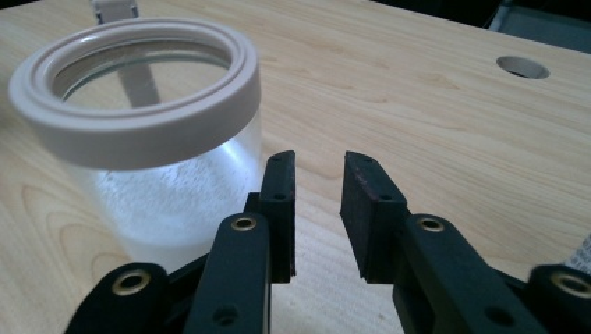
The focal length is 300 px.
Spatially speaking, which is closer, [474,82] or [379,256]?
[379,256]

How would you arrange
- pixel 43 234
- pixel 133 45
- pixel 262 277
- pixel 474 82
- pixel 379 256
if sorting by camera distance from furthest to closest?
pixel 474 82
pixel 43 234
pixel 133 45
pixel 379 256
pixel 262 277

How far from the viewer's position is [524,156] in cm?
21.7

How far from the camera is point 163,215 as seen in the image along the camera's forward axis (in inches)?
4.30

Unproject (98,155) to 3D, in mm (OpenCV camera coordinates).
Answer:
(-56, -3, 85)

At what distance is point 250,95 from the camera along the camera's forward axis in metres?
0.10

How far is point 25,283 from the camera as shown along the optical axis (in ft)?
0.46

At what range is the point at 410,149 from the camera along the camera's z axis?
0.712 ft

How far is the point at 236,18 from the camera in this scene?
0.38m

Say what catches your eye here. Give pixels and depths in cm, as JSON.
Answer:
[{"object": "jar", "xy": [149, 139], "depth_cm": 8.4}]

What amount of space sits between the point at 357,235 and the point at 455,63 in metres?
0.30

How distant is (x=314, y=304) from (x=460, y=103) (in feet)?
0.71

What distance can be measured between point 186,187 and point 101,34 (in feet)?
0.24

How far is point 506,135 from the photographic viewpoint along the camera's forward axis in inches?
9.16

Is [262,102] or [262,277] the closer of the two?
[262,277]

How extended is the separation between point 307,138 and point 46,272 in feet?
0.54

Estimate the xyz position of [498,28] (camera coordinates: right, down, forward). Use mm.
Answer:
(887, -605, 1312)

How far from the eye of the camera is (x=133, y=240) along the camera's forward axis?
12.2 centimetres
